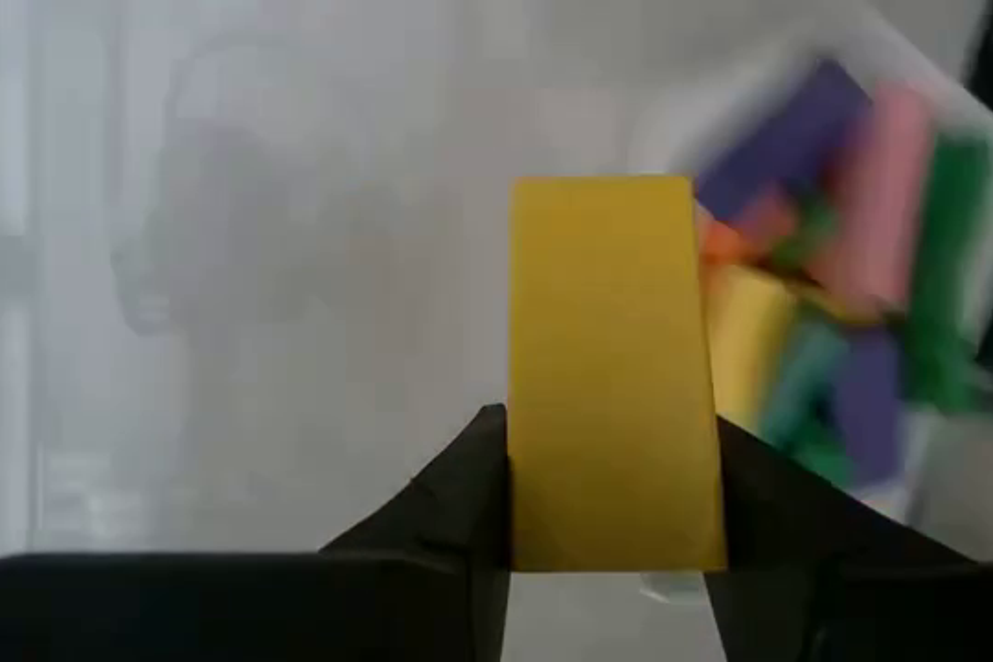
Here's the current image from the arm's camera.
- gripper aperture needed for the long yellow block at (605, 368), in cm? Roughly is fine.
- 3 cm or so.
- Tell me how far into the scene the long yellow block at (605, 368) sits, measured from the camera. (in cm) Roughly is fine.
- Its depth is about 8 cm.
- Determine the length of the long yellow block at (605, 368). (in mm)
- About 58 mm.
